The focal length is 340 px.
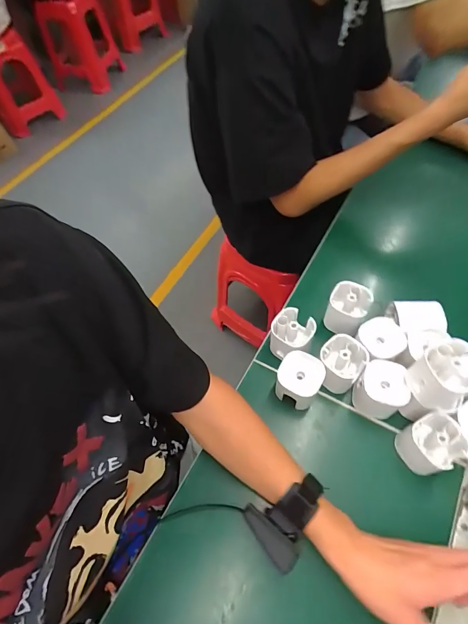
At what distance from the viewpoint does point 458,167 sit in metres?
0.667

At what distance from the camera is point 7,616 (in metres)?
0.233

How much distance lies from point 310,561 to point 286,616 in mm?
57

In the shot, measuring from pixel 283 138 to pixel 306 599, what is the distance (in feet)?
2.112

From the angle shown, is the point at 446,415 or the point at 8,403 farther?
the point at 446,415

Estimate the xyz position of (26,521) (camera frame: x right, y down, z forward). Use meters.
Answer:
(-0.139, 0.141, 0.228)

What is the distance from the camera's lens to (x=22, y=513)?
0.747 feet

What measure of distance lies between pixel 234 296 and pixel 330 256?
80.7cm

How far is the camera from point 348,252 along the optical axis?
0.681m

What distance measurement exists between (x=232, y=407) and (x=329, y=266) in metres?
0.420

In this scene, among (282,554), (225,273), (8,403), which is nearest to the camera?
(8,403)

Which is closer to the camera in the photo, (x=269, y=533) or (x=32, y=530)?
(x=32, y=530)

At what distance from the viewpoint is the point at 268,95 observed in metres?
0.509

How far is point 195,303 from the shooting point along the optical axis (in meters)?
1.540

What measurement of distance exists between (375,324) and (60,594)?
43.7cm

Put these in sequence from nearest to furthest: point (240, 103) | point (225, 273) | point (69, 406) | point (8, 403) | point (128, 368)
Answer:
point (8, 403) → point (69, 406) → point (128, 368) → point (240, 103) → point (225, 273)

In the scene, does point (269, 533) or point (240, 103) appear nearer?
point (269, 533)

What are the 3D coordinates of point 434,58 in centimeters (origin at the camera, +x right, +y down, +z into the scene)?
(50.6, -64.2, 85.9)

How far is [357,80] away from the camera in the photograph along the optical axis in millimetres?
655

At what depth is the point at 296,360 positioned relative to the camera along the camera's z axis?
17.55 inches

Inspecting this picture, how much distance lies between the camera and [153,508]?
431mm

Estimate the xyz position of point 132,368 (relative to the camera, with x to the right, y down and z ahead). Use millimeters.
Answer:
(-91, 51, 304)

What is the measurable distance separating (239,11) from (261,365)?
54.7 cm
